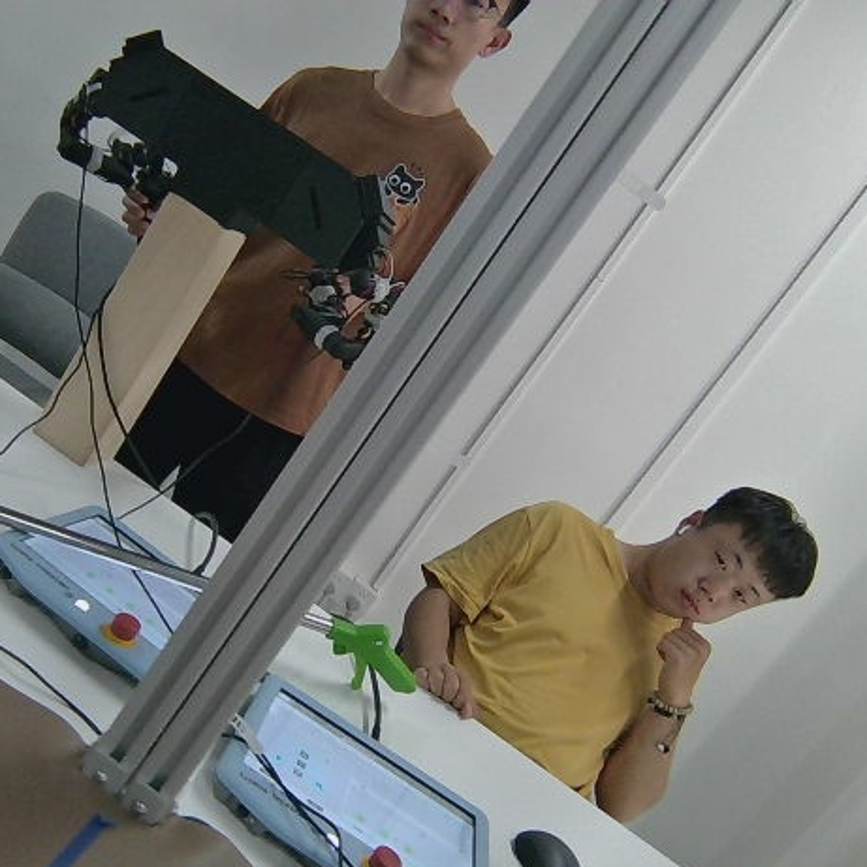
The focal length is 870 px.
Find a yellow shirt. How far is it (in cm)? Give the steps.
Pixel: (555, 644)
Edges: (480, 533), (621, 733)
Size in the image = √((621 - 480)² + (733 - 533)²) = 245 px
Physical size ≈ 41.7 cm
Distance from the camera = focal length · physical size / size in the image = 870 · 41.7 / 245 = 148.1 cm
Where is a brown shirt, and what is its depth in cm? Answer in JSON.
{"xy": [247, 348], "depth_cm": 157.6}
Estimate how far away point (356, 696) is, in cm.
112.0
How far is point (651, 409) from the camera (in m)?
2.35
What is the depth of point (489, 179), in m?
0.47
